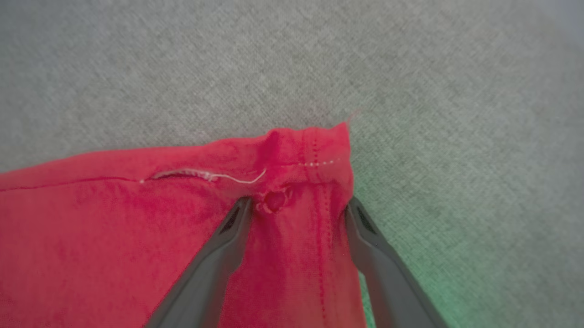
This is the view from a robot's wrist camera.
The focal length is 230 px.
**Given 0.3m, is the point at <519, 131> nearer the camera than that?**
yes

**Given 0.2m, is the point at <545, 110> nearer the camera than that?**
yes

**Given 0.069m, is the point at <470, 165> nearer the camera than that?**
no

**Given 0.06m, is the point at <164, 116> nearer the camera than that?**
no

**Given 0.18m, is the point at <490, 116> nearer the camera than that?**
yes

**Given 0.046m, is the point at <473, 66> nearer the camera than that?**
no

